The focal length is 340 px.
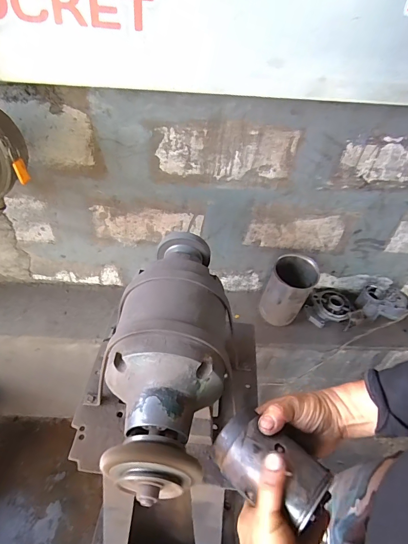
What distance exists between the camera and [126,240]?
3.099ft

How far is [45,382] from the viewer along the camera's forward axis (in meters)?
1.125

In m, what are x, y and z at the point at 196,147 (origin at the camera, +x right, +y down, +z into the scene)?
(-0.017, -0.290, 0.774)

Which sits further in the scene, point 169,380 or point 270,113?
point 270,113

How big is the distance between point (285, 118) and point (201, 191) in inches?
10.08

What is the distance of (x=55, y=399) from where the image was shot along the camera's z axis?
1.217 metres

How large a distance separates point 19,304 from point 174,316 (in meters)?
0.766

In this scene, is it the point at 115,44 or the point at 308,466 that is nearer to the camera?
the point at 308,466

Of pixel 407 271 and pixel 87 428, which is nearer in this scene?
pixel 87 428

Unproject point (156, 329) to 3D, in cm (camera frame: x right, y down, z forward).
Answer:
(-6.0, 7.1, 42.2)

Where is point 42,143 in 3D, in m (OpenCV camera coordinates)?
(-0.364, -0.289, 0.743)

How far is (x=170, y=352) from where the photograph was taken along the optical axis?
0.405m

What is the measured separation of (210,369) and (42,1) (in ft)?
2.020

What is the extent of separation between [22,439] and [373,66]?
1485 millimetres

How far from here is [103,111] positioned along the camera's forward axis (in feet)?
2.305

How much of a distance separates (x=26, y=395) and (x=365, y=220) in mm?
1238

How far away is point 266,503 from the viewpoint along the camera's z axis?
0.333 meters

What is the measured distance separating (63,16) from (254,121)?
1.325 feet

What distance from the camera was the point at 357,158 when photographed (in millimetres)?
806

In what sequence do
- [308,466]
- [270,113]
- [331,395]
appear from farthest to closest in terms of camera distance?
[270,113]
[331,395]
[308,466]

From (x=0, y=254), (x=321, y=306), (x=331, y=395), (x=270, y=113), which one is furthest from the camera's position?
(x=321, y=306)

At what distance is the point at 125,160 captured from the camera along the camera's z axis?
782mm

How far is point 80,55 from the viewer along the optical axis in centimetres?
57.5
